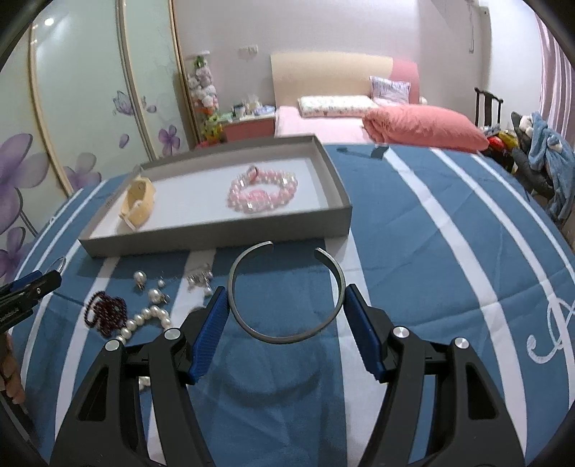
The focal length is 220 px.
checking depth order, the point at 298,199 or the point at 309,318 nearer the camera? Tell me briefly. Answer: The point at 309,318 is closest.
What's nearer the camera in this picture, the point at 235,220 or the point at 383,92? Tell me briefly. Answer: The point at 235,220 is nearer the lens.
distance camera the point at 326,153
Round it. Tell me briefly. Answer: Close to 0.27 m.
Of the point at 213,264 and the point at 294,144, which one is farther from the camera? Tell me briefly. Answer: The point at 294,144 is further.
Now find how far the point at 309,318 is from the point at 326,153. Round it. Tell me briefly. Answer: Around 0.21 m, point to point.
Measure the straight-line distance from the point at 235,220 to the point at 383,92. Round it. Tell me briefly. Answer: Around 2.18 m.
